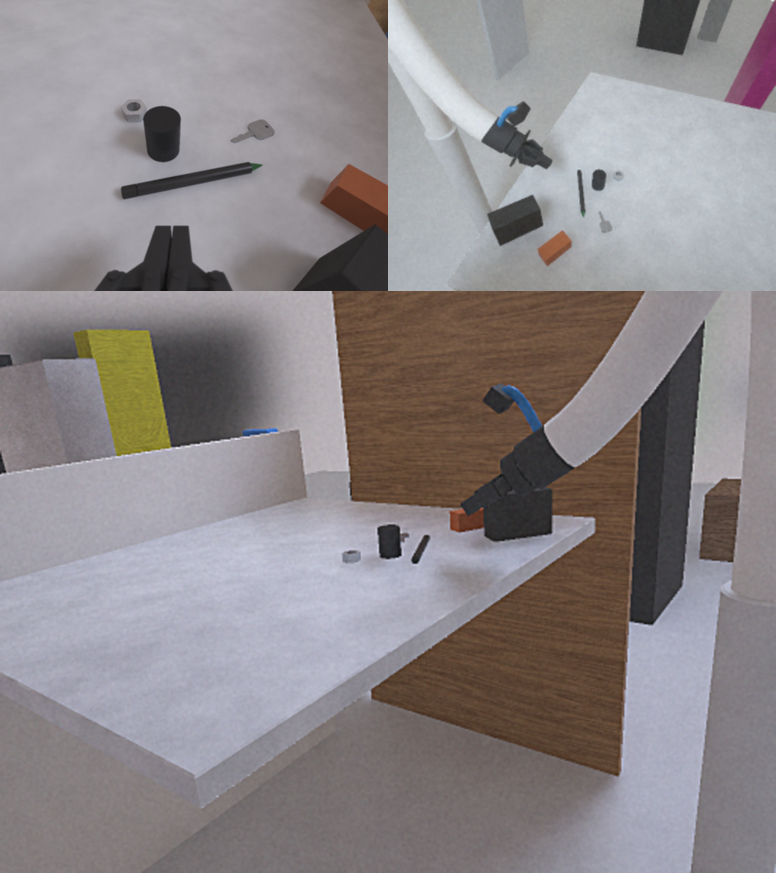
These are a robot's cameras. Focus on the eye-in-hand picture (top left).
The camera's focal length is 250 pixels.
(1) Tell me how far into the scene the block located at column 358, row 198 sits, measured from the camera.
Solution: It's about 21.6 cm away.
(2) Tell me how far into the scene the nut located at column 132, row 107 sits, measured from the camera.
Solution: It's about 30.6 cm away.
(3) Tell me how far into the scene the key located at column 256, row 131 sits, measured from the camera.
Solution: It's about 29.8 cm away.
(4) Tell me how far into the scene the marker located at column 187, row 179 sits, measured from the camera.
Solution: It's about 24.1 cm away.
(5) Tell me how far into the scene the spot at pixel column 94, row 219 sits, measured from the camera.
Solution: It's about 22.3 cm away.
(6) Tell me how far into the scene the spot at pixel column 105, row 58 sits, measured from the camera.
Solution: It's about 37.5 cm away.
